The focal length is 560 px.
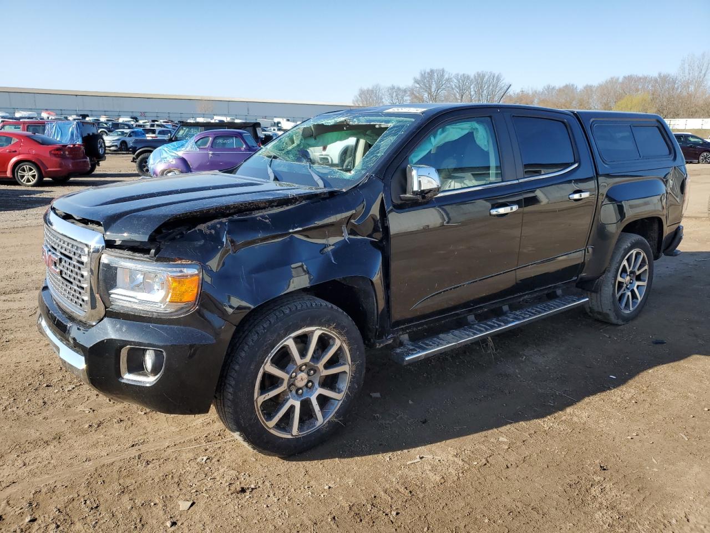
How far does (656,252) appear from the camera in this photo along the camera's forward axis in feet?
19.3

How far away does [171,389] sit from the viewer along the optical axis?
9.10ft

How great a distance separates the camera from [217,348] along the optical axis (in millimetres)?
2793

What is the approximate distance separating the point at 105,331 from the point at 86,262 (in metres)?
0.39

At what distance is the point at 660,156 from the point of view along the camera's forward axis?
18.5 feet

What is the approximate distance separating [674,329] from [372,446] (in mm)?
3617

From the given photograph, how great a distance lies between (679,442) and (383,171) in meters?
2.50

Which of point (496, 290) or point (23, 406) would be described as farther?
point (496, 290)

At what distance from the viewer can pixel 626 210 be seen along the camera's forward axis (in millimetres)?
5137

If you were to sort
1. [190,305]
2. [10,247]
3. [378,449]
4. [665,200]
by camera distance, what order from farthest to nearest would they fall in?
[10,247]
[665,200]
[378,449]
[190,305]

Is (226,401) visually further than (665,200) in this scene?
No

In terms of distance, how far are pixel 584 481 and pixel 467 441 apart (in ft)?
2.24

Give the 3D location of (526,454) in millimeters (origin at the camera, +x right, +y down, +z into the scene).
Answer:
(1010, 1104, 3305)

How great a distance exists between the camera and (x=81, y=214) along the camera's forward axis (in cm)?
304

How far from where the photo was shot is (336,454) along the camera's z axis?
10.7 ft

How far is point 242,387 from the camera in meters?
2.89

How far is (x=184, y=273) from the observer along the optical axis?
8.90ft

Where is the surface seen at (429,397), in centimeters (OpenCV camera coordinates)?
(52, 92, 395)

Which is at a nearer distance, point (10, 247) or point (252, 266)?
point (252, 266)

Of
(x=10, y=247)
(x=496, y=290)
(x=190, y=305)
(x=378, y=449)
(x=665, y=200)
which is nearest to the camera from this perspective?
(x=190, y=305)

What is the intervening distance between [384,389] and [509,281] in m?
1.27

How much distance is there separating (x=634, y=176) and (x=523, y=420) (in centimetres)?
283

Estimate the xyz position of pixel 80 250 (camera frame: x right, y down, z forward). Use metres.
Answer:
(-1.45, -0.09, 2.96)
